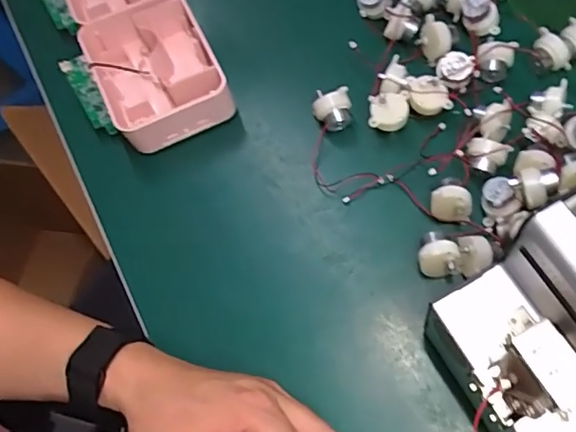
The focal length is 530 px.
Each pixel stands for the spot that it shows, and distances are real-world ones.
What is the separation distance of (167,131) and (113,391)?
0.730 feet

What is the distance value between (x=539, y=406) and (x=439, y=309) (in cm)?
8.0

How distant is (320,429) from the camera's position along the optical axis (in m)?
0.339

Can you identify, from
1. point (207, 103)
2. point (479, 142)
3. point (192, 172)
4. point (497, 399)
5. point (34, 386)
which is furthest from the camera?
point (192, 172)

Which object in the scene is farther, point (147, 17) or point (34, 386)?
point (147, 17)

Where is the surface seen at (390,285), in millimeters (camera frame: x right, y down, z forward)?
(82, 56, 414)

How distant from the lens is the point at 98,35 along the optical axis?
0.514 meters

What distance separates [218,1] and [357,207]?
0.579 m

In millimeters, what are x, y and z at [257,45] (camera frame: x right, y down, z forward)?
(-47, -292, 941)

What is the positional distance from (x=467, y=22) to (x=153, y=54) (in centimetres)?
29.2

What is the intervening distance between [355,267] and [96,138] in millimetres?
264

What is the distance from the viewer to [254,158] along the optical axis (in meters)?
0.484

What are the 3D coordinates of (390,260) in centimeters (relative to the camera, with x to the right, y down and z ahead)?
(8.3, 3.6, 41.7)

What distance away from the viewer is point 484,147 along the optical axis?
411 mm

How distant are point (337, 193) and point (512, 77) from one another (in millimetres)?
198

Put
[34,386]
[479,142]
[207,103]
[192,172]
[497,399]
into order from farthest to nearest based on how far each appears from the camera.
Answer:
[192,172]
[207,103]
[479,142]
[34,386]
[497,399]

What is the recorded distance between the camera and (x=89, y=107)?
0.500 meters

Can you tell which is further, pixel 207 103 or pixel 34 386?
pixel 207 103

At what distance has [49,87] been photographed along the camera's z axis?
53.9cm

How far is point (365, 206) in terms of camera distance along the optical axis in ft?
1.453

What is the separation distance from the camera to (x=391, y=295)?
1.350 feet

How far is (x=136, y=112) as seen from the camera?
1.635ft

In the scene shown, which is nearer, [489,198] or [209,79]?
[489,198]
